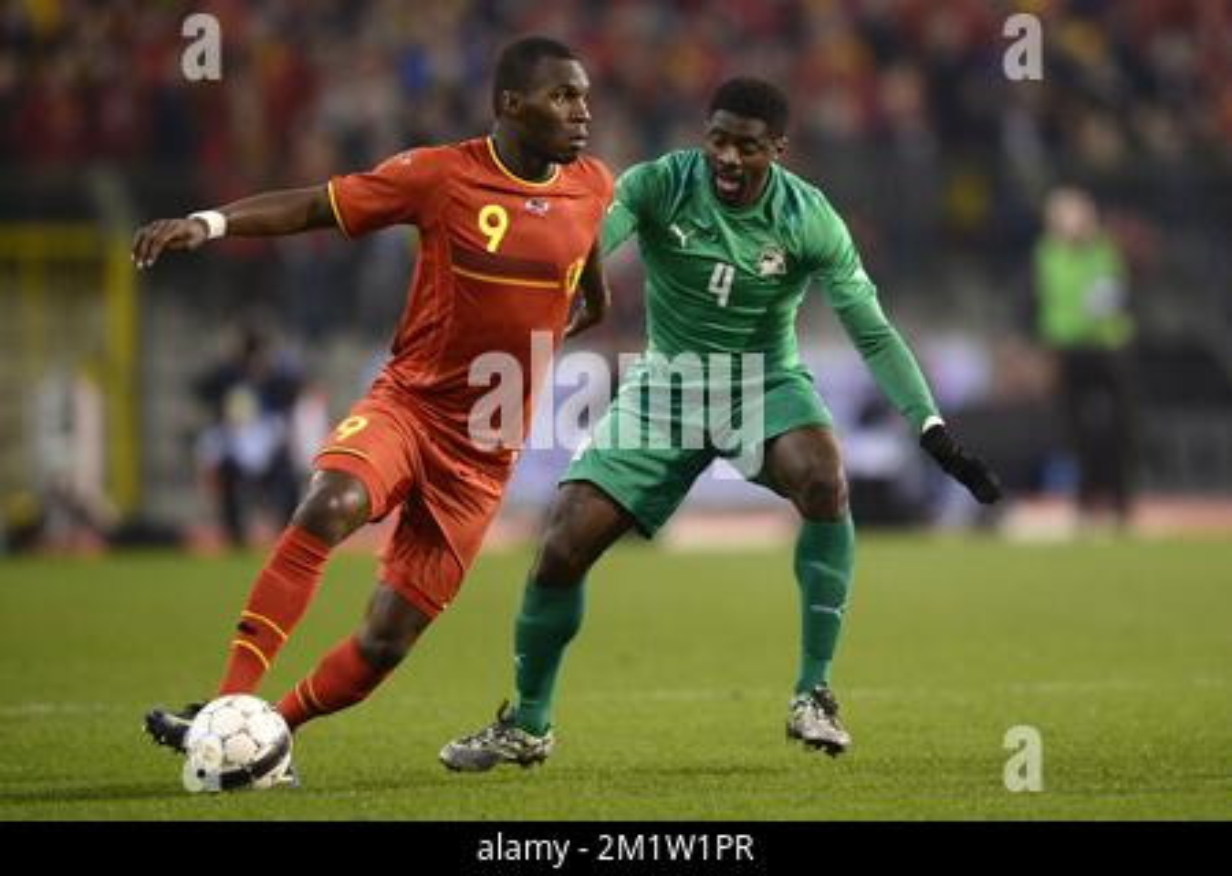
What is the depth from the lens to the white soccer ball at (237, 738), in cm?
1445.3
